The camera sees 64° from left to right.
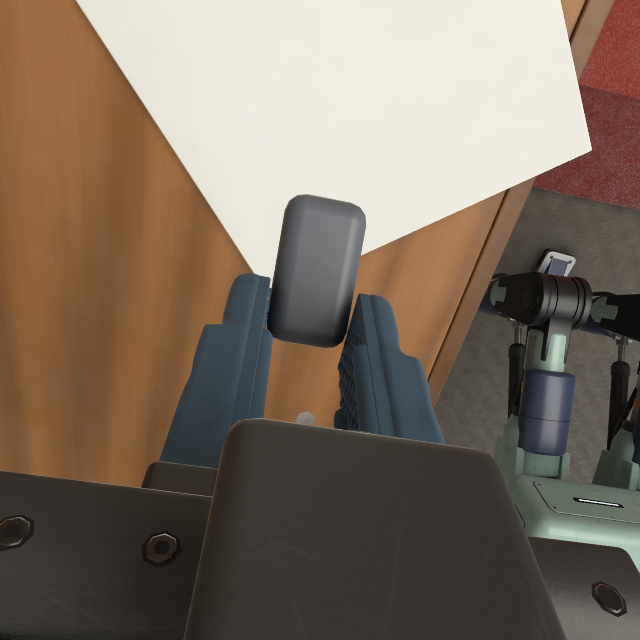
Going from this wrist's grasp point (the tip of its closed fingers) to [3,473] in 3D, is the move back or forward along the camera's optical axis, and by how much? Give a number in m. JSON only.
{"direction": "back", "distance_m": 0.090}

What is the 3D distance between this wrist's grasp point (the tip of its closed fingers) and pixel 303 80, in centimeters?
17.8

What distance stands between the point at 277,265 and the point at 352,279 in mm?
23

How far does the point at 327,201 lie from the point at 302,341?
4.2 centimetres

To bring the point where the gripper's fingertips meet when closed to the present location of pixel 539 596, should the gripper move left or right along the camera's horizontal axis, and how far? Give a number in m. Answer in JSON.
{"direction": "right", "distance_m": 0.023}

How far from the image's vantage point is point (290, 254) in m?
0.148

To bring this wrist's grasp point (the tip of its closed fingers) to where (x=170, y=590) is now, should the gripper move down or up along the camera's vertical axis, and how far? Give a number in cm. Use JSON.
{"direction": "down", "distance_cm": 3.1}

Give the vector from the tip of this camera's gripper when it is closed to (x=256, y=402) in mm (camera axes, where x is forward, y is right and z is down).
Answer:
(-54, -9, 16)

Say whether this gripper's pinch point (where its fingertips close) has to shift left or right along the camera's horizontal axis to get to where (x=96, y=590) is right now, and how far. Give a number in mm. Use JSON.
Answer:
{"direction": "left", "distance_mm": 21}

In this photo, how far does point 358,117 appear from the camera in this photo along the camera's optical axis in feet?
0.948

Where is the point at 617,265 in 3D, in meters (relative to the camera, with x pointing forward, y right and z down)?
(1.173, 0.686, -0.126)

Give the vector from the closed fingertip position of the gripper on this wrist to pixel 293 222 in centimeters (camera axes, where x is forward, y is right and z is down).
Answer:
(-1.1, -0.3, -2.9)

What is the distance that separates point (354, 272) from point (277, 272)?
0.90 inches

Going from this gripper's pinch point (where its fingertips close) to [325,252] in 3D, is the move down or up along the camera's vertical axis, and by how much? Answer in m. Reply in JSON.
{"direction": "up", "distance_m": 0.020}

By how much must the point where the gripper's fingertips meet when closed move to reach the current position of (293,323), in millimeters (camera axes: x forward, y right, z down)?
(-9, -4, 0)

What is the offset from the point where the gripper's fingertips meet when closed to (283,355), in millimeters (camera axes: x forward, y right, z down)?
(226, -23, 26)

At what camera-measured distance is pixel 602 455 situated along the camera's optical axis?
2.723 ft

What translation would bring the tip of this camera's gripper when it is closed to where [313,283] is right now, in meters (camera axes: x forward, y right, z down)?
(-0.010, 0.002, -0.012)

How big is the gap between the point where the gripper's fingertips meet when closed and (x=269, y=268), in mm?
188

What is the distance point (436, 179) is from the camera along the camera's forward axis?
0.309 meters
